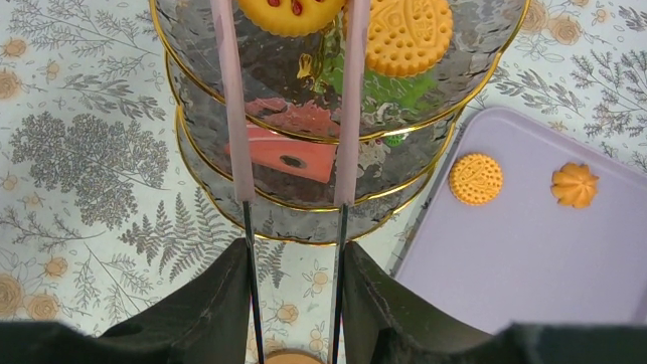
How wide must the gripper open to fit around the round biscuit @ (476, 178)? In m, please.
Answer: 0.051 m
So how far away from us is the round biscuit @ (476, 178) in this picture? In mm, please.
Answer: 401 mm
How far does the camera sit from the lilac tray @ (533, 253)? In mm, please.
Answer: 405 mm
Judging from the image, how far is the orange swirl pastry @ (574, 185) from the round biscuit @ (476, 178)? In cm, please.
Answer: 9.1 cm
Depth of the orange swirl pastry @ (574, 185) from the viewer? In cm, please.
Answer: 40.0 cm
